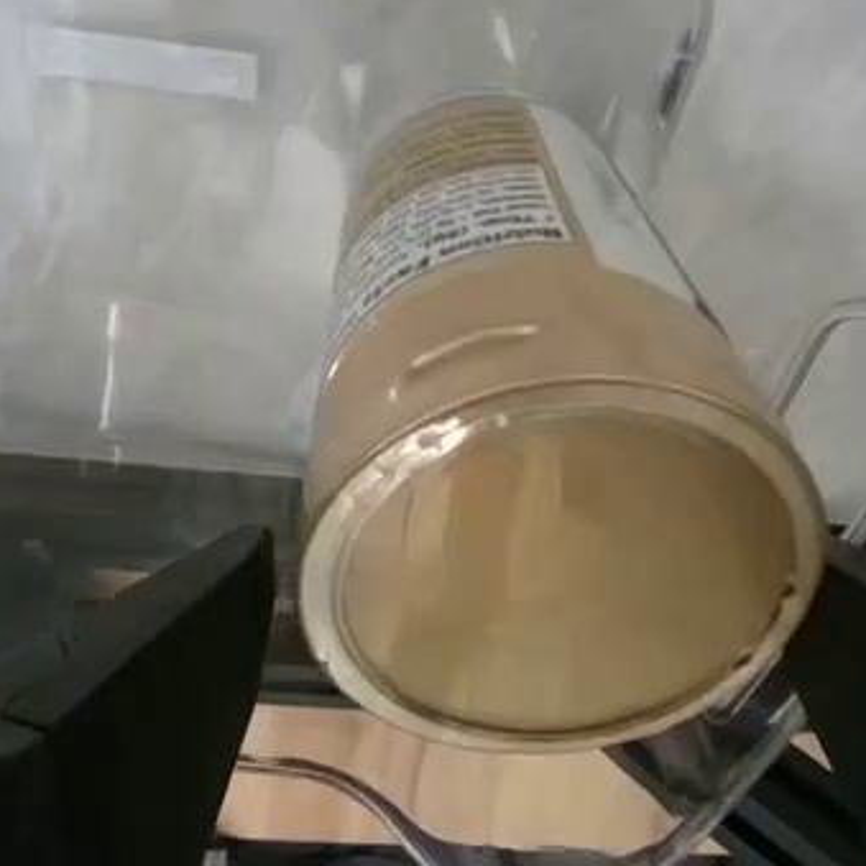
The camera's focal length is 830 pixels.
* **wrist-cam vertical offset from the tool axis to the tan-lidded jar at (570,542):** 0.6 centimeters up
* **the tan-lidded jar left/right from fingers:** 0.5 centimeters to the right
